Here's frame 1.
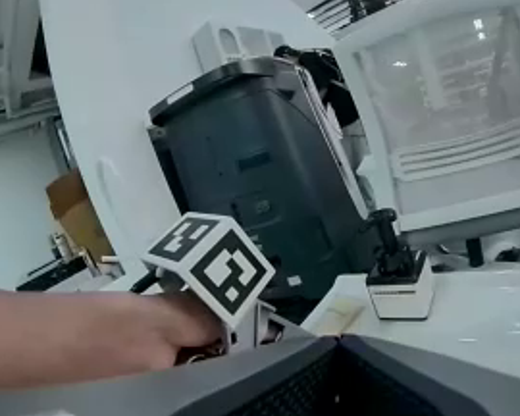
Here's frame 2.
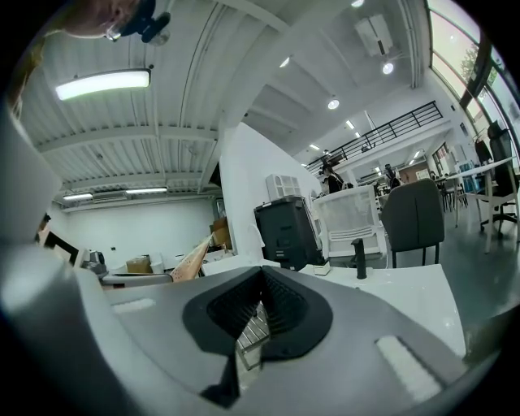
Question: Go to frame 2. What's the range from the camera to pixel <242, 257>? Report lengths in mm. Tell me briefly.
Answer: Estimated at 1219 mm.

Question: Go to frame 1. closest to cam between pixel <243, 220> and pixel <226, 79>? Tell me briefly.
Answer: Pixel <226, 79> is nearer.

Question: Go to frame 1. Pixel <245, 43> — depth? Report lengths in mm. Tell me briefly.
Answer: Approximately 2354 mm.

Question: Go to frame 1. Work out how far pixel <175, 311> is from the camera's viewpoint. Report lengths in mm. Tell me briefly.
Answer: Roughly 224 mm.

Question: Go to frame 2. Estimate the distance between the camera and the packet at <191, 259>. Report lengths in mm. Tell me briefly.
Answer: Close to 187 mm.

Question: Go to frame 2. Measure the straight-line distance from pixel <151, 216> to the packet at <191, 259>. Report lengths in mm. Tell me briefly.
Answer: Somewhere around 4998 mm.

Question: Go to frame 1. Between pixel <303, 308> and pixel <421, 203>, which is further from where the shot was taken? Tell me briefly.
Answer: Pixel <303, 308> sits farther back.

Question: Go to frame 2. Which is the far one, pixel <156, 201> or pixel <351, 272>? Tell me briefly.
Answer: Pixel <156, 201> is further away.

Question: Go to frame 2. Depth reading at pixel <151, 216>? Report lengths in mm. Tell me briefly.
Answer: Around 3482 mm.

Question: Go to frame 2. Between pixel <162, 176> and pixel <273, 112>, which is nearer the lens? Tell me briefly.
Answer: It's pixel <162, 176>.

